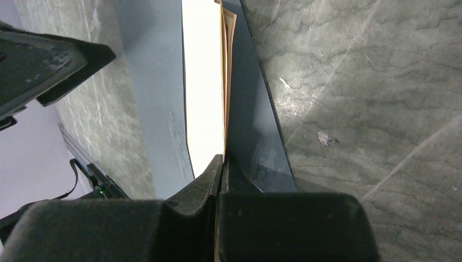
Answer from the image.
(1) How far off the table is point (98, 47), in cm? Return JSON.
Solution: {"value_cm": 1.7}
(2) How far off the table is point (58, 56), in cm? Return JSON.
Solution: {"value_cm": 5.8}
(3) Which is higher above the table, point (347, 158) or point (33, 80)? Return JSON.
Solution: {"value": "point (33, 80)"}
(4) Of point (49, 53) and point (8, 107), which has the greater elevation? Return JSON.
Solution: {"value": "point (8, 107)"}
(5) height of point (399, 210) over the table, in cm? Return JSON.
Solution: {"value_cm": 0.0}
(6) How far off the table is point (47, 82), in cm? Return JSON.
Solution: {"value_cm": 6.7}
